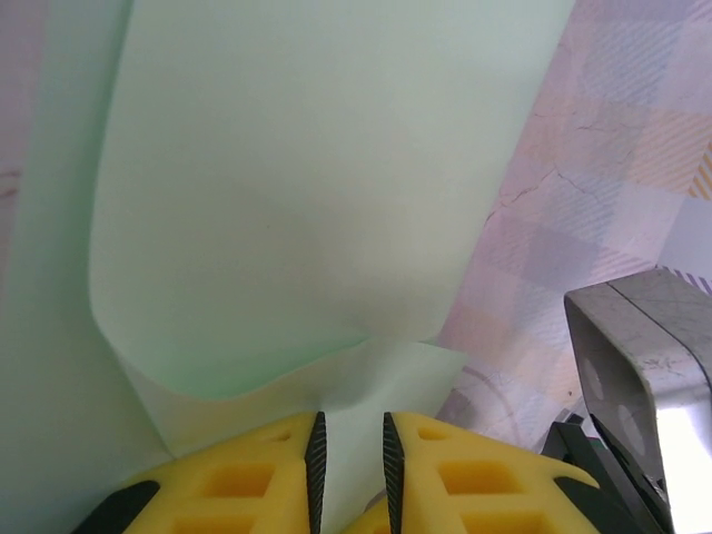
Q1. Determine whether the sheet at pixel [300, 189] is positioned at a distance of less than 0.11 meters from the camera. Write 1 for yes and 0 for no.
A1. 1

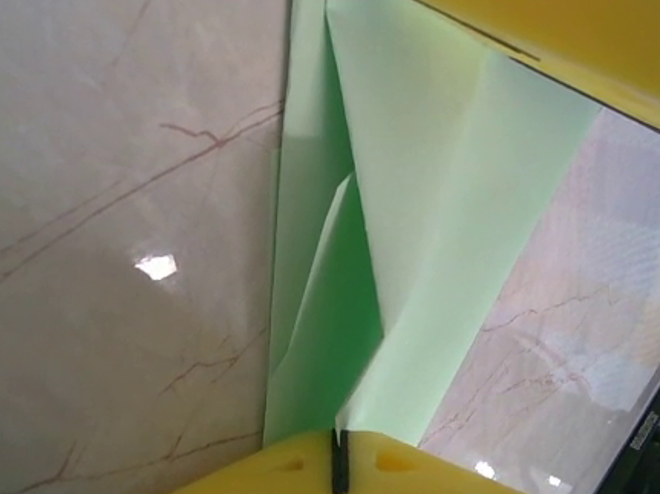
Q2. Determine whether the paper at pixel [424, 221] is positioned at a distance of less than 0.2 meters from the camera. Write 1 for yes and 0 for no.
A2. 1

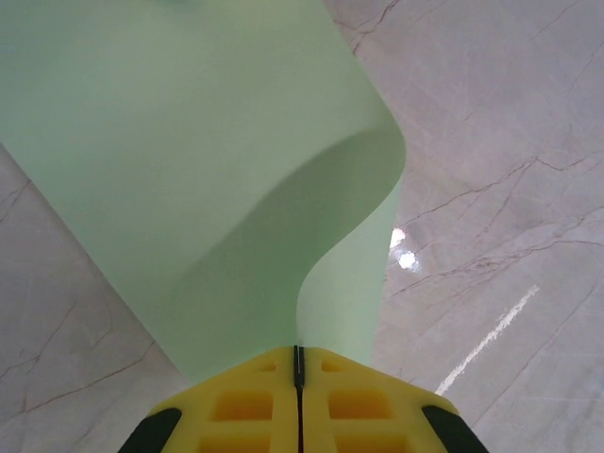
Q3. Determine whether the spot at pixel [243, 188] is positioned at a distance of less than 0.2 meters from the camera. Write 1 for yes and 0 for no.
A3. 1

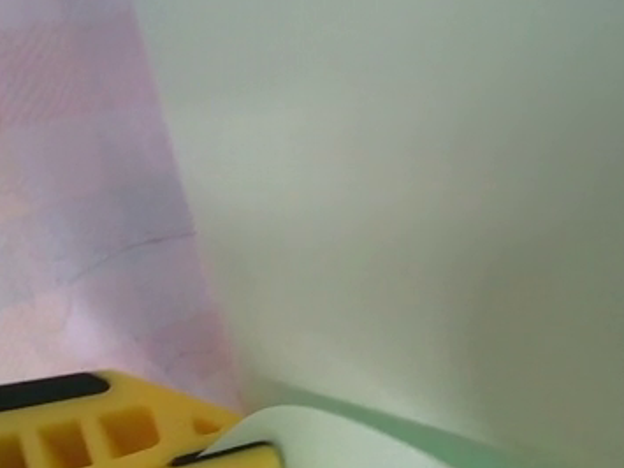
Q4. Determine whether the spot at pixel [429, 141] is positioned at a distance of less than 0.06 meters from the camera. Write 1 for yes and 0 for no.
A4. 0

